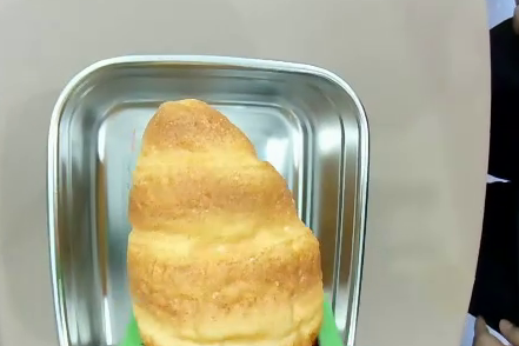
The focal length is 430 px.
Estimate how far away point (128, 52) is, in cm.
20.1
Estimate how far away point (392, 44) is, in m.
0.22
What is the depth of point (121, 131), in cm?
20.2
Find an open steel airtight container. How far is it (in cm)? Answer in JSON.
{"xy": [88, 94], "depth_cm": 16.2}
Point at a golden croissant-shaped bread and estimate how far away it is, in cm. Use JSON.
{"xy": [224, 260], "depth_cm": 10.1}
